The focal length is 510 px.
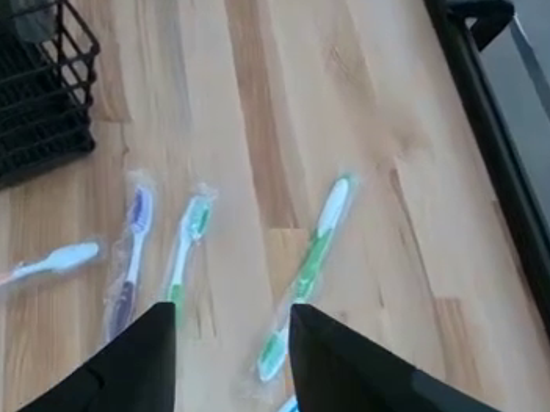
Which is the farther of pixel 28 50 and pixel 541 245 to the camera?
pixel 541 245

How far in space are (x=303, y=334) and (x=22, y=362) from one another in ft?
0.792

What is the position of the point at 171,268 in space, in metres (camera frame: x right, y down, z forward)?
(-0.069, 0.042, 0.333)

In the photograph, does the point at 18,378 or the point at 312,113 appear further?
the point at 312,113

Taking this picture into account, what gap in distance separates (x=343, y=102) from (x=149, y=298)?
0.830 feet

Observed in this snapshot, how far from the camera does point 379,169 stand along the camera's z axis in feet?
1.469

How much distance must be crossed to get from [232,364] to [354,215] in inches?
6.27

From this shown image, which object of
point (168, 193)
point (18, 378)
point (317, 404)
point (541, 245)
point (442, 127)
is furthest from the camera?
point (442, 127)

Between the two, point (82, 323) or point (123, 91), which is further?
point (123, 91)

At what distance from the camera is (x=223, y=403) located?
30.8 cm

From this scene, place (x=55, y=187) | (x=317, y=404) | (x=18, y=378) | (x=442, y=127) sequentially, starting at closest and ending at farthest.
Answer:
(x=317, y=404)
(x=18, y=378)
(x=55, y=187)
(x=442, y=127)

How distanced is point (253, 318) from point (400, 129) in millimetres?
234

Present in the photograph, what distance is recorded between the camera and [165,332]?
0.282 ft

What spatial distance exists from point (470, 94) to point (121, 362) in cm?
51.0

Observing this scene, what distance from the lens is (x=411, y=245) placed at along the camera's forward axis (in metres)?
0.423

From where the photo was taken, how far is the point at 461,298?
1.372 ft

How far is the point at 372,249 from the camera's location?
0.406 m

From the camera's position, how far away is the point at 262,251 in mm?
368

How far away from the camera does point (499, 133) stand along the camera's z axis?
499mm

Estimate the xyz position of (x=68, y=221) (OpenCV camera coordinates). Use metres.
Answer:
(-0.137, 0.010, 0.320)

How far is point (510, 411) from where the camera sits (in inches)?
15.29

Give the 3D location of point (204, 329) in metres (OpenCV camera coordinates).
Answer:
(-0.046, 0.081, 0.324)

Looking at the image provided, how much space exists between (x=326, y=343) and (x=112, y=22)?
0.397 metres
